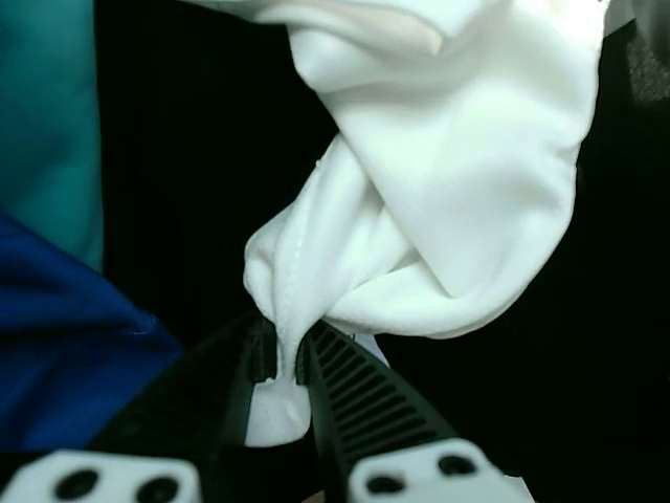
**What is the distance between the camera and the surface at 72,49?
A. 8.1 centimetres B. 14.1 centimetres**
B.

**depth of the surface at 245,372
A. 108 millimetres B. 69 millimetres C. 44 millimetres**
A.

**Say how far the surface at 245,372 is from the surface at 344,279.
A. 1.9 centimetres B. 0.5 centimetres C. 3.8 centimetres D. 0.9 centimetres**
C.

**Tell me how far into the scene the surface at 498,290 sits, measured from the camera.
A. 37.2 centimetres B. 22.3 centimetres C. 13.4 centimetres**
C.

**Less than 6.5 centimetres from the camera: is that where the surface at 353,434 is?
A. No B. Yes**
A.

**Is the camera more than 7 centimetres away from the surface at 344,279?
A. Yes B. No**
A.

